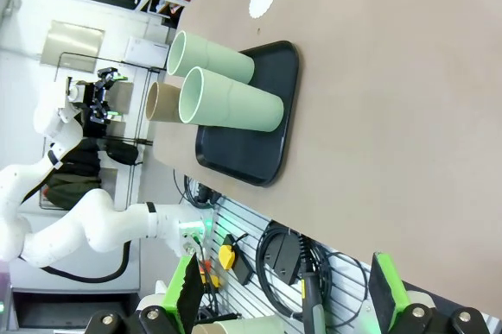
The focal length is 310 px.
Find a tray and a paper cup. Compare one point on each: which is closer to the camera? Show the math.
Tray: at (246, 155), depth ≈ 60.7 cm
Paper cup: at (213, 100), depth ≈ 43.2 cm
Comparison: 43.2 < 60.7
Closer to the camera: paper cup
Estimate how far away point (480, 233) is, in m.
0.271
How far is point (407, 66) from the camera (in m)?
0.352
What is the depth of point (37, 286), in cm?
360.5
